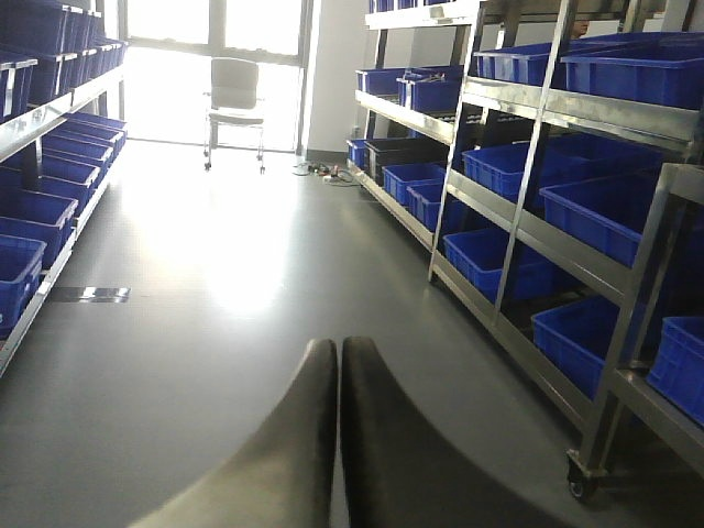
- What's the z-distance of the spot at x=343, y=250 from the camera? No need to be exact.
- 3.0 m
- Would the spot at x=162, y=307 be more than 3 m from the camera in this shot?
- nope
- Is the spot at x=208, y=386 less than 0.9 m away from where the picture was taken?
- nope
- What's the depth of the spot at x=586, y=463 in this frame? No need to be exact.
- 1.4 m
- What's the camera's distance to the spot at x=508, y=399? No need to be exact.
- 1.8 m
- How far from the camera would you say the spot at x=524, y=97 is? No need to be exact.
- 1.9 m
